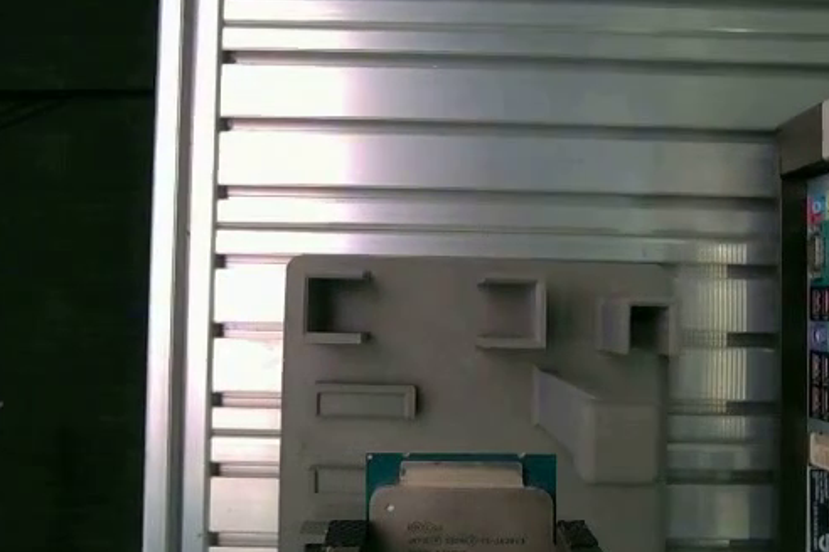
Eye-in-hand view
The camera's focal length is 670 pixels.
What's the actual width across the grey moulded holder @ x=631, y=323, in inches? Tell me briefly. Side to side, the width of the grey moulded holder @ x=631, y=323 is about 1.8 inches.
